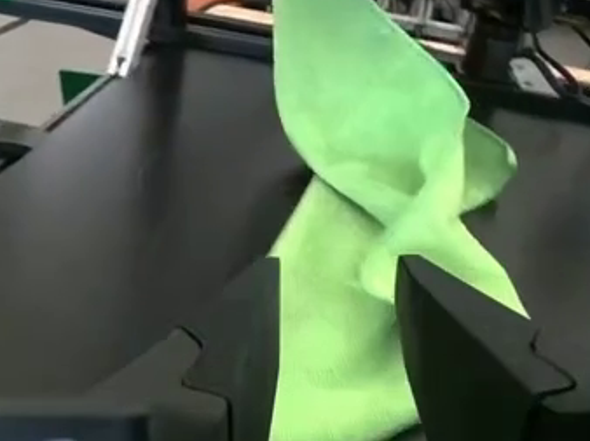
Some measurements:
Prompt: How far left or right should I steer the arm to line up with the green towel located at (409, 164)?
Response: 3.1 in right

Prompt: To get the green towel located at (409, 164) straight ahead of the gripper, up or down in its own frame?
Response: down

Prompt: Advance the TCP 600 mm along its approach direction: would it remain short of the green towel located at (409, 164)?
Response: no

